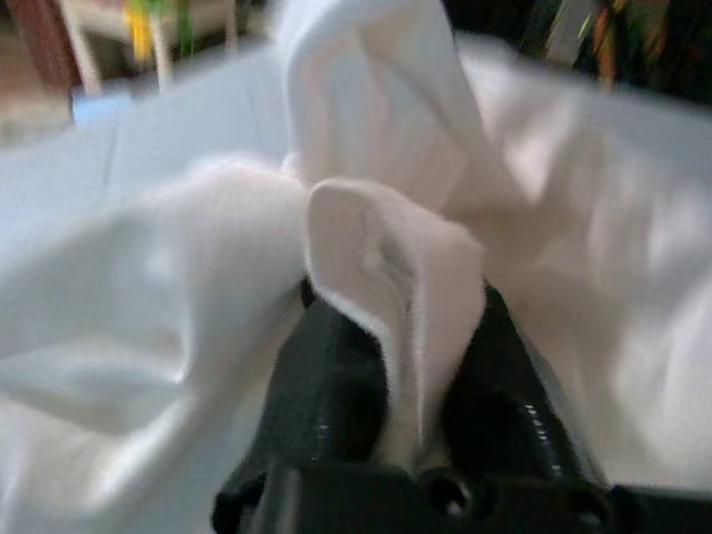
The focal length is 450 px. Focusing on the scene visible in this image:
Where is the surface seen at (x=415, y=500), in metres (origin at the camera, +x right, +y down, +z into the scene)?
(0.007, 0.028, 0.053)

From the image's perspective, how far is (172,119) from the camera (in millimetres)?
357

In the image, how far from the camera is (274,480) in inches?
2.15

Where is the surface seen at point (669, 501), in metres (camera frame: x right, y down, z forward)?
(0.041, 0.031, 0.059)

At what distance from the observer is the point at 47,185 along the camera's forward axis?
0.918ft

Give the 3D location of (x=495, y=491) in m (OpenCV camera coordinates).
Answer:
(0.017, 0.028, 0.054)

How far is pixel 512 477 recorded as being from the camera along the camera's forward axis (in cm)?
5.7

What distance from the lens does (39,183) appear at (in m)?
0.281

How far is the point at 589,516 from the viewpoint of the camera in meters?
0.057

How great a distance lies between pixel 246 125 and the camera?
1.180ft

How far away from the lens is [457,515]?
0.055 meters

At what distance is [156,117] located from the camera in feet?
1.168
